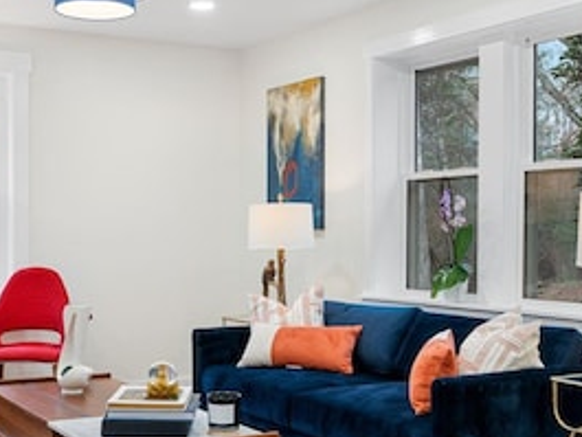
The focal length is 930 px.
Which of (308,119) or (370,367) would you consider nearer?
(370,367)

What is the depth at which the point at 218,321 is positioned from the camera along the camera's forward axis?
6.60 meters

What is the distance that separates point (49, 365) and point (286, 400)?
2.12 meters

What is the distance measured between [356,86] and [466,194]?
0.98 metres

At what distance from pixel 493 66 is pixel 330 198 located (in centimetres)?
142

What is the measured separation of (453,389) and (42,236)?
138 inches

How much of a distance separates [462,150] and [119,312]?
2578 mm

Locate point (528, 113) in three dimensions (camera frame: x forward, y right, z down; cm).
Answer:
(470, 117, -52)

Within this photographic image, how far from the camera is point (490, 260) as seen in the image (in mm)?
4702

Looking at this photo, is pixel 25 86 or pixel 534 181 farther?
pixel 25 86

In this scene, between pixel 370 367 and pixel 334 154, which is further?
pixel 334 154

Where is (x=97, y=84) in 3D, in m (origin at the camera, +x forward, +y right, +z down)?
(6.18, -1.30, -0.90)

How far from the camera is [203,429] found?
3203mm

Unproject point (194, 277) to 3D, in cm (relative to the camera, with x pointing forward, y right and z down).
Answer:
(655, -69, 42)

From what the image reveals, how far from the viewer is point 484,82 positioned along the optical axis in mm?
4776

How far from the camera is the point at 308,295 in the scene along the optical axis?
5.01 metres

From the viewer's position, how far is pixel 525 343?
3.65 metres

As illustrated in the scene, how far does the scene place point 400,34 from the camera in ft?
17.0

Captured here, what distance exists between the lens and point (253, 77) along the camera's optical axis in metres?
6.59

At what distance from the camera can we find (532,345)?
3.65 meters

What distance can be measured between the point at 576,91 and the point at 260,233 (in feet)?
6.11
